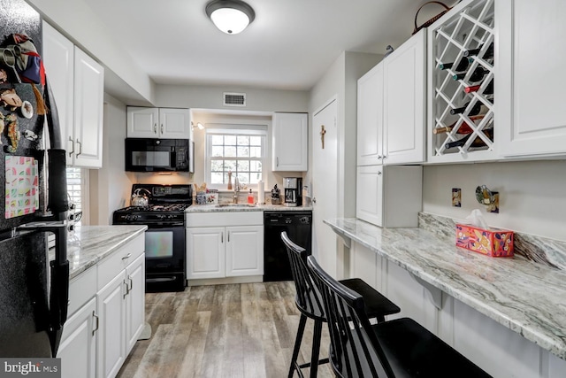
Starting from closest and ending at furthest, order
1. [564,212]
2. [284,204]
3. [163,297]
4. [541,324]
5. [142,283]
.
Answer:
[541,324] < [564,212] < [142,283] < [163,297] < [284,204]

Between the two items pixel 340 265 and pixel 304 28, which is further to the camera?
pixel 340 265

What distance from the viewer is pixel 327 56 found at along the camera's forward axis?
2.61m

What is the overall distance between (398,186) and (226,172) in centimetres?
261

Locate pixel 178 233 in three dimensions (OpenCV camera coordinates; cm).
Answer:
(-118, 50, 312)

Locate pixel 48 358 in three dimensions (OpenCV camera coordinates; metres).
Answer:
(-0.70, 0.51, 0.84)

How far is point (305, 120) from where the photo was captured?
145 inches

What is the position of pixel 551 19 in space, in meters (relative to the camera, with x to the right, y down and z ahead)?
(0.91, -0.57, 0.95)

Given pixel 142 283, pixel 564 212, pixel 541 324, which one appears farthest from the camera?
pixel 142 283

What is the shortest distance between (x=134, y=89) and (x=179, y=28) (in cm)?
94

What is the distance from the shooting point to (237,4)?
1.81 metres

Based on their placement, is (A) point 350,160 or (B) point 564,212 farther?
(A) point 350,160

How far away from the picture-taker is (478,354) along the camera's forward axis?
1.25 meters

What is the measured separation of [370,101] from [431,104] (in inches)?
28.0

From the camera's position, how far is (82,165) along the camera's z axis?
6.10 ft

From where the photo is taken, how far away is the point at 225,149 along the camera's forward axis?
4.02 metres

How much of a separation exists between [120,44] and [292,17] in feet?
4.95

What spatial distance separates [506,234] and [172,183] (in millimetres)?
3490

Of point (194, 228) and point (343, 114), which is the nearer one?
point (343, 114)

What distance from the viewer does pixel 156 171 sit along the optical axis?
3.41 metres

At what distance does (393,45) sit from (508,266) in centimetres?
196

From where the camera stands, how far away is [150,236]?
3082 millimetres

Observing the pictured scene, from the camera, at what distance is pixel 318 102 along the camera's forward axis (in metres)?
3.24
